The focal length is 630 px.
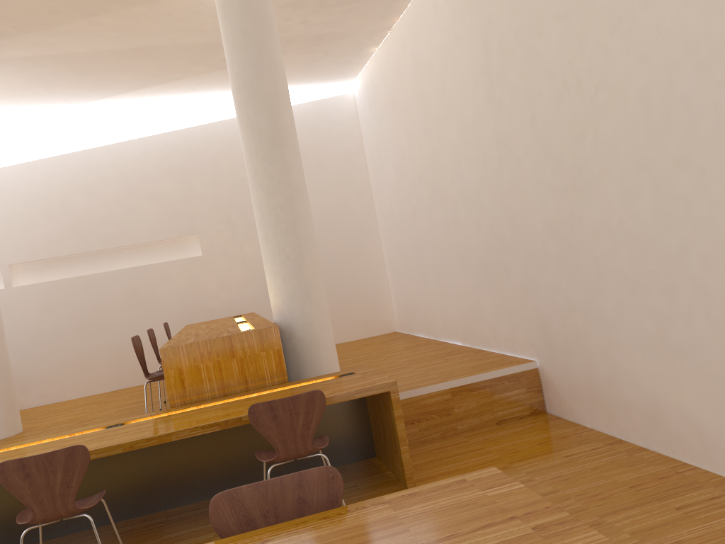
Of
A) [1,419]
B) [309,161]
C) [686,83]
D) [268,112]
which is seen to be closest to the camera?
[686,83]

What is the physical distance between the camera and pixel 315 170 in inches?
312

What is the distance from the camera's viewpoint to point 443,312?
6.26 meters

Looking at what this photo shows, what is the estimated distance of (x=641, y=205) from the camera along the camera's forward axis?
3145mm

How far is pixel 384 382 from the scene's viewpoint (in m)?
3.49

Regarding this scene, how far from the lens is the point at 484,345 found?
17.7 ft

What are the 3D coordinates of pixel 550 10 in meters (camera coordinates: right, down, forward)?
(1.08, -1.50, 3.60)

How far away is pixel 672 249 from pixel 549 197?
108 cm

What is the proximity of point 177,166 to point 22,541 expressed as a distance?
540 centimetres

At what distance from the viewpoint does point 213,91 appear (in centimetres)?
731

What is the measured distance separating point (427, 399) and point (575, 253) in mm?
1401

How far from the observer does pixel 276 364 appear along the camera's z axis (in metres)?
4.12

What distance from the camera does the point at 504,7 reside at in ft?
13.4

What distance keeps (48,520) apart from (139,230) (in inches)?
197

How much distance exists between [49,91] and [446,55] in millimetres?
4099

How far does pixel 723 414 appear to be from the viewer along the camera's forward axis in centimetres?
285

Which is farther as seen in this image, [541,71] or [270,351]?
[270,351]

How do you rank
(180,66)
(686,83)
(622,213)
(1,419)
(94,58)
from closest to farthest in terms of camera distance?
1. (686,83)
2. (622,213)
3. (1,419)
4. (94,58)
5. (180,66)

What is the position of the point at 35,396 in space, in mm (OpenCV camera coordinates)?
(-3715, 1410, 7123)

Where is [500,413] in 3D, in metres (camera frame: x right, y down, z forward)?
(0.97, 1.00, 4.43)

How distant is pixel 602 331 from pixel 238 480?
2.42 metres

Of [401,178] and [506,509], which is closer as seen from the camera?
[506,509]
